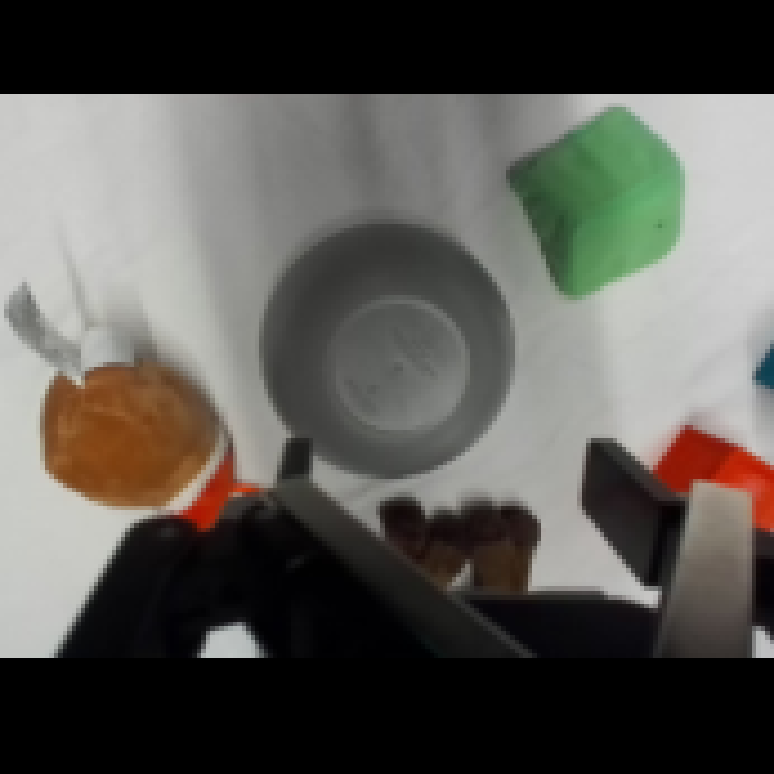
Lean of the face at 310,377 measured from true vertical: 60 degrees
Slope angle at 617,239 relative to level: 28 degrees
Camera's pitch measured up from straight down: 13 degrees
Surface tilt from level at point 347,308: 27 degrees
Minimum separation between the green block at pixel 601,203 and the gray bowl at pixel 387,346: 44 mm
